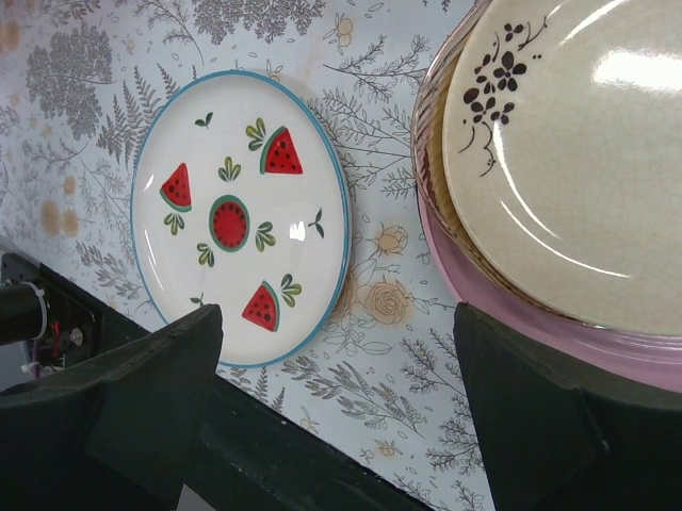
**Question:** In terms of distance to the camera, which is greater: the spot at <453, 447> or the spot at <603, 23>?
a: the spot at <453, 447>
b: the spot at <603, 23>
**Answer:** a: the spot at <453, 447>

**Question:** Is the camera more than 40 inches away from the spot at <114, 332>?
a: No
b: Yes
**Answer:** a: No

**Question:** Is it more than 10 inches from the camera to the spot at <35, 36>?
a: No
b: Yes
**Answer:** b: Yes

**Question:** Of the spot at <399, 112> and the spot at <647, 309>, is the latter farther from the camera?
a: Yes
b: No
**Answer:** b: No

**Question:** Give the depth of the spot at <497, 356> relative to the camera.
a: 6.1 inches
b: 2.9 inches
c: 4.2 inches
d: 2.0 inches
**Answer:** c: 4.2 inches

